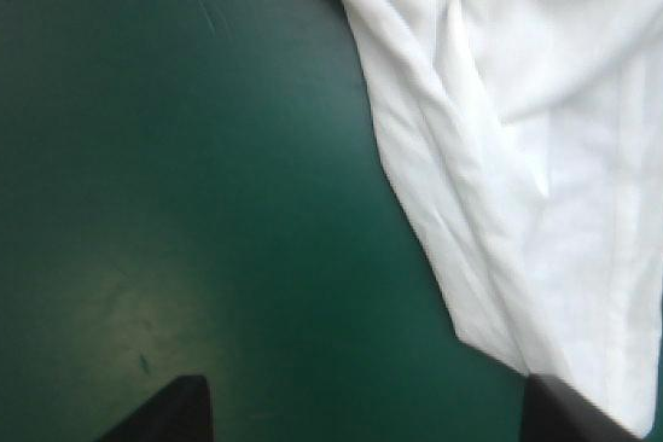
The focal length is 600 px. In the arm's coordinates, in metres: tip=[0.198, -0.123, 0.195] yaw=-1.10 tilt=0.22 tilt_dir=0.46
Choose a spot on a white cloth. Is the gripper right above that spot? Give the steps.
White cloth: at (524, 114)
Going straight down, the gripper lands at: (369, 297)
Error right in the picture ≈ 0.060 m
Error up in the picture ≈ 0.068 m
Picture right, in the arm's axes = (cos(yaw), sin(yaw)) = (cos(-1.10), sin(-1.10)) = (0.454, -0.891)
Picture up, in the arm's axes = (-sin(yaw), cos(yaw)) = (0.891, 0.454)
Move = error right · picture right + error up · picture up = 0.060 · (0.454, -0.891) + 0.068 · (0.891, 0.454) = (0.088, -0.023) m
New position = tip + move = (0.198, -0.123) + (0.088, -0.023) = (0.286, -0.146) m
Length of the move = √(0.088² + (-0.023)²) = 0.091 m
Lined up (within 0.02 m)? 0.091 ≥ 0.02, so no
